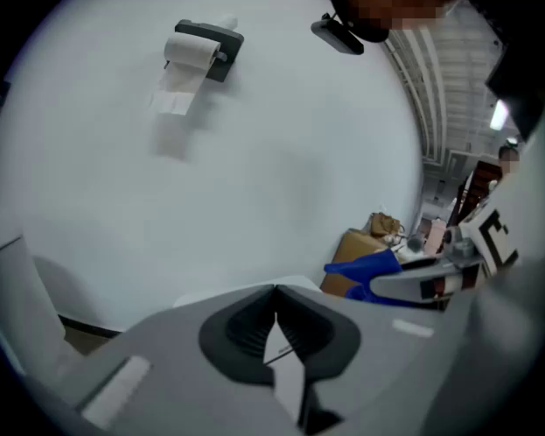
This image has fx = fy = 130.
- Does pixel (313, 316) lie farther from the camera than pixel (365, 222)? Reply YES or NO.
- NO.
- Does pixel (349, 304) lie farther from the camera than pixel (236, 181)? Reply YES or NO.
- NO.
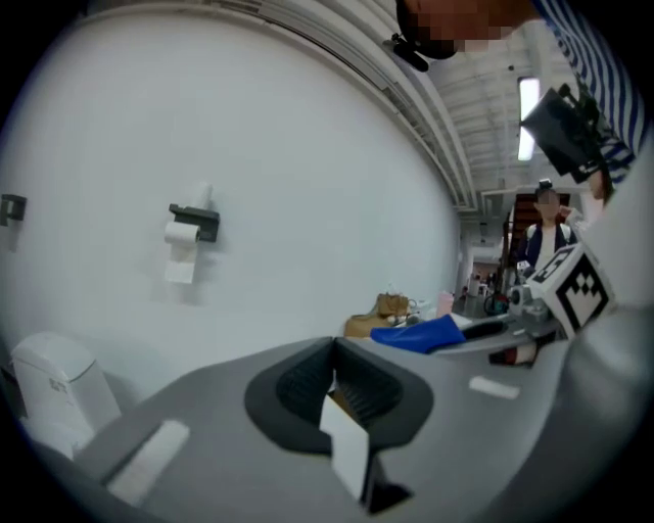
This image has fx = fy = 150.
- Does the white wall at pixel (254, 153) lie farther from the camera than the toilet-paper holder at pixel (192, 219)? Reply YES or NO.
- YES.
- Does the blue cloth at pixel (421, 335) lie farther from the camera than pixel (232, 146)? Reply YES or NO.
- NO.
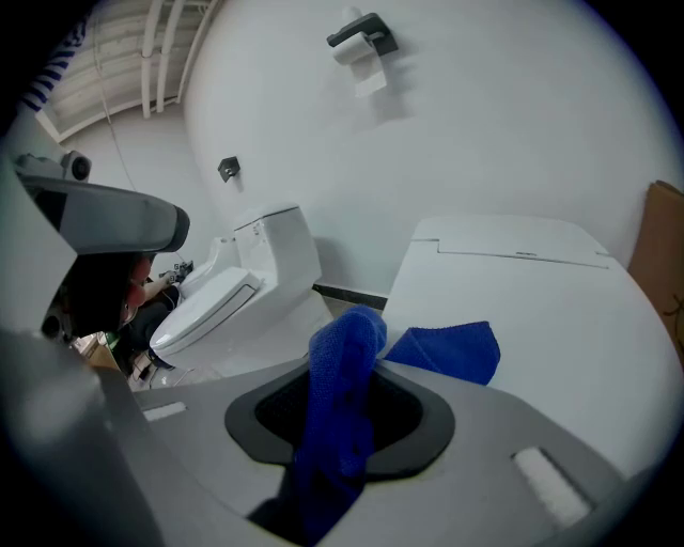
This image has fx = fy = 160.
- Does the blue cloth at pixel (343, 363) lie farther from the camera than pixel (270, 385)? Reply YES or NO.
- YES.
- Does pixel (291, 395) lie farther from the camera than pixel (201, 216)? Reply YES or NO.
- NO.
